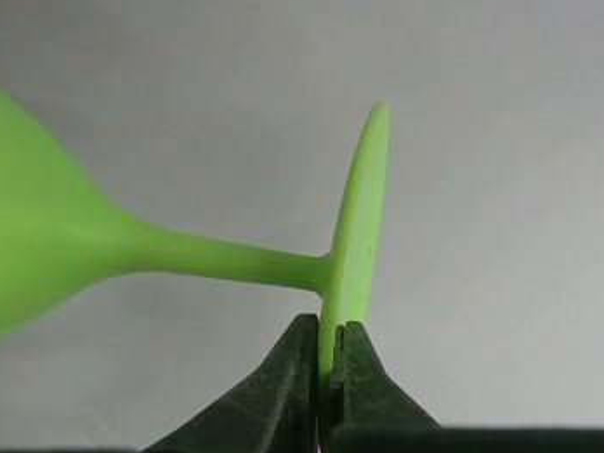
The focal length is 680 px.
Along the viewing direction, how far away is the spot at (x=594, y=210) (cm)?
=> About 27.8 cm.
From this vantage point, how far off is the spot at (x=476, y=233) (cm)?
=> About 29.7 cm.
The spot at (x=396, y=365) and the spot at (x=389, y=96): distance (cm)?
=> About 12.4 cm.
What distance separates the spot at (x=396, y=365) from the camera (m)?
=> About 0.309 m.
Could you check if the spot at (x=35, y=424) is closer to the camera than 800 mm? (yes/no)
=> Yes.
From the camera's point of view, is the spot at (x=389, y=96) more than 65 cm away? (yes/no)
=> No.
